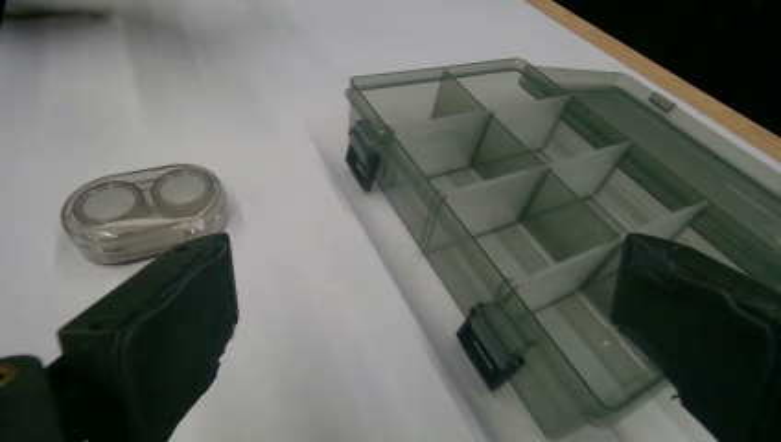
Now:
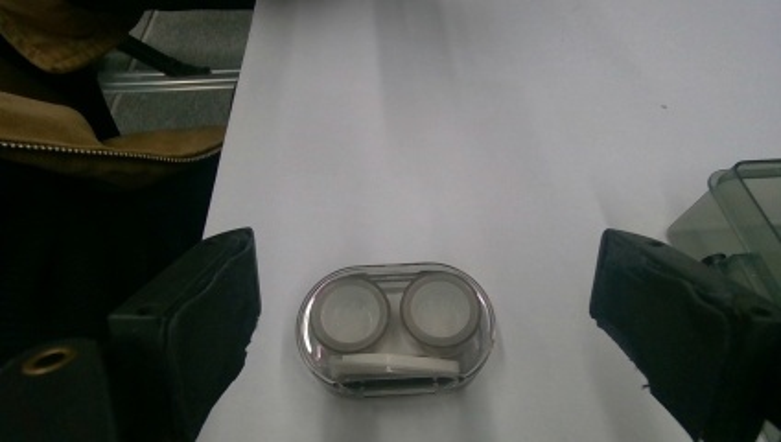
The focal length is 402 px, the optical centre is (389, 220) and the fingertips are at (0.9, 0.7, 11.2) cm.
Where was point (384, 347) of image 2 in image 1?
[137, 216]
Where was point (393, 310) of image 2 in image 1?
[145, 195]
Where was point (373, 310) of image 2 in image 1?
[127, 197]
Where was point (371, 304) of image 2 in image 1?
[126, 195]
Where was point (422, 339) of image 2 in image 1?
[168, 206]
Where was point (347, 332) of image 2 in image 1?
[105, 212]
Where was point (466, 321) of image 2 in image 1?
[203, 192]
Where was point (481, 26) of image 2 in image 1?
[220, 43]
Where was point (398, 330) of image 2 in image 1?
[150, 206]
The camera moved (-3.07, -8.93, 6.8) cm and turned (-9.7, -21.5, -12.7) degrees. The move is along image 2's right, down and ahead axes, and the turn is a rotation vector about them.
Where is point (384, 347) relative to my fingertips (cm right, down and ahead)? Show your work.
Match in image 1: (137, 216)
Lens distortion: small
Corrected for the turn = (137, 216) rotated by (9.7, 21.5, 12.7) degrees = (323, 118)
Shift in y = 118 - 347 = -229 px
Pixels from centre = 118 - 220 = -102 px
Depth = (focal length * move down - pixels from centre * move ahead) / shift = (402 * (-8.93) - (-102) * 6.8) / (-229) = (-3589.86 - (-693.6)) / (-229) = -2896.26 / (-229) = 12.6 cm
Right of the camera = (x - centre x) * depth / focal length = (384 - 389) * 12.6 / 402 = -0.2 cm
Down from the camera = (y - centre y) * depth / focal length = (347 - 220) * 12.6 / 402 = 4.0 cm
From the fingertips = (right, down, depth) - fingertips = (-0.2, 4.0, 12.6) - (0.9, 0.7, 11.2) = (-1.1, 3.3, 1.4) cm
Between the fingers? no
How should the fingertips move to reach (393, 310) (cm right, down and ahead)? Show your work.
Match in image 1: (145, 195)
Lens distortion: small
Corrected for the turn = (145, 195) rotated by (9.7, 21.5, 12.7) degrees = (332, 100)
Shift in y = 100 - 310 = -210 px
Pixels from centre = 100 - 220 = -120 px
Depth = (focal length * move down - pixels from centre * move ahead) / shift = (402 * (-8.93) - (-120) * 6.8) / (-210) = (-3589.86 - (-816)) / (-210) = -2773.86 / (-210) = 13.2 cm
Right of the camera = (x - centre x) * depth / focal length = (393 - 389) * 13.2 / 402 = 0.1 cm
Down from the camera = (y - centre y) * depth / focal length = (310 - 220) * 13.2 / 402 = 3.0 cm
From the fingertips = (right, down, depth) - fingertips = (0.1, 3.0, 13.2) - (0.9, 0.7, 11.2) = (-0.8, 2.3, 2.0) cm
Between the fingers? no
